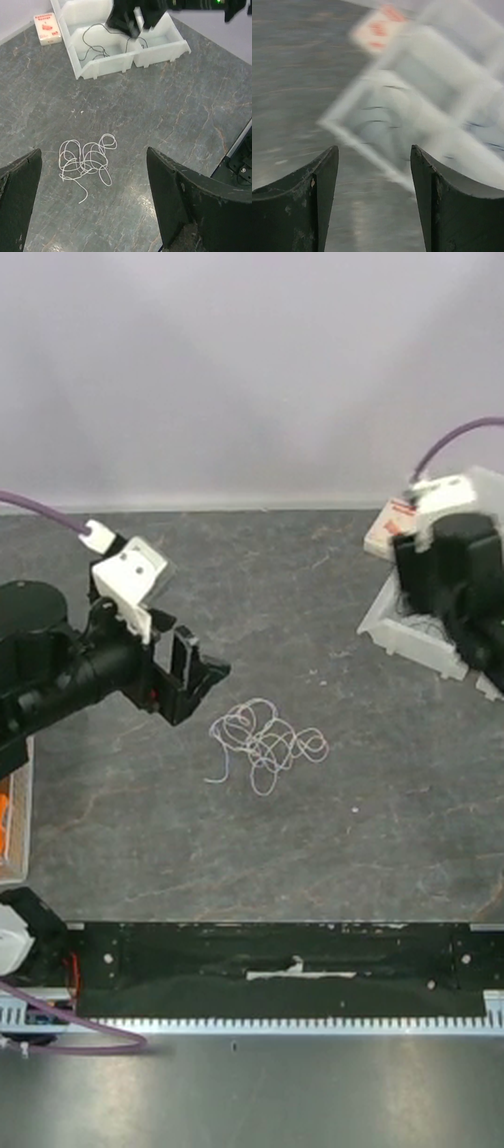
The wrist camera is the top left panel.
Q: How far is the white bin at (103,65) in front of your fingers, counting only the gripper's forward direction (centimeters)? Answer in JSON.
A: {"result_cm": 40.3}
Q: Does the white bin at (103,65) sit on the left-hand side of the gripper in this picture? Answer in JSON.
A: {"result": false}
